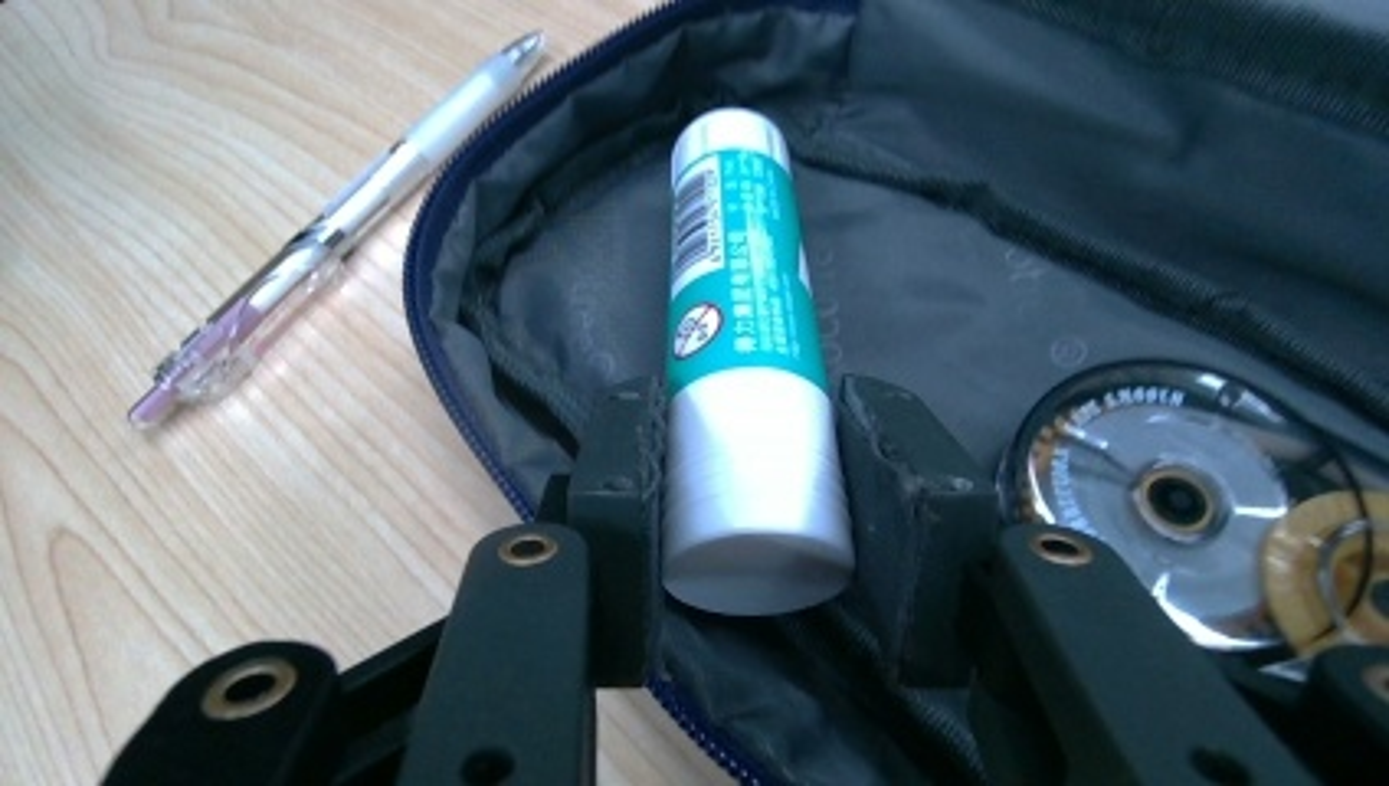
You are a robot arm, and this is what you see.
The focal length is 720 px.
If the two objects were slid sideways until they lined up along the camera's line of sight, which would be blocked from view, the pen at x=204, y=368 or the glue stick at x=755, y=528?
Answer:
The pen.
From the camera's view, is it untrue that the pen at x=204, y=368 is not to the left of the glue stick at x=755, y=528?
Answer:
Yes.
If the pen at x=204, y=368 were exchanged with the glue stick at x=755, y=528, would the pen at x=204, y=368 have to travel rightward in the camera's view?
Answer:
Yes.
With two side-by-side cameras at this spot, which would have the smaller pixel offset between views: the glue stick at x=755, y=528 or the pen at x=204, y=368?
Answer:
The pen.
